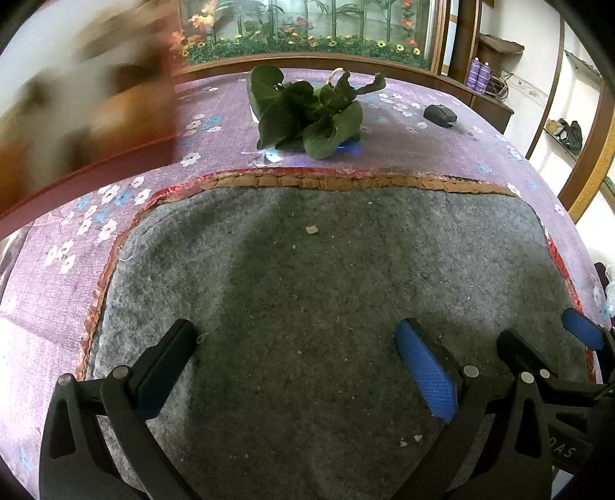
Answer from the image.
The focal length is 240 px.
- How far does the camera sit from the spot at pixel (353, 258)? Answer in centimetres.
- 13.4 cm
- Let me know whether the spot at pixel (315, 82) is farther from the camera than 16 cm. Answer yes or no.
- yes
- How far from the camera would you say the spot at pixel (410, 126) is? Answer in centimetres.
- 26.9 cm
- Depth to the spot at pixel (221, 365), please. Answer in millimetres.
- 96 mm
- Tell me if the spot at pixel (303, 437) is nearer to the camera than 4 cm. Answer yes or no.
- no
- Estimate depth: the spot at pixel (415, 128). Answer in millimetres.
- 267 mm
